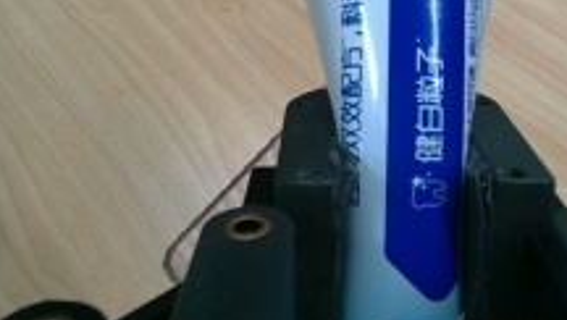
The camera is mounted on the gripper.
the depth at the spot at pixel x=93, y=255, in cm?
30.8 cm.
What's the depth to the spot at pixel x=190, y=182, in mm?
323 mm.
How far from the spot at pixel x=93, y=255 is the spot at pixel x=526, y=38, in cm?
28.5 cm.
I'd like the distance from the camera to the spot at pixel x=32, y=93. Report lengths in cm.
37.2 cm.
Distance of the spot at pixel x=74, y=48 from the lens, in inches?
15.3 in.
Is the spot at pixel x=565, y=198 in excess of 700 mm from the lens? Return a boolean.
False
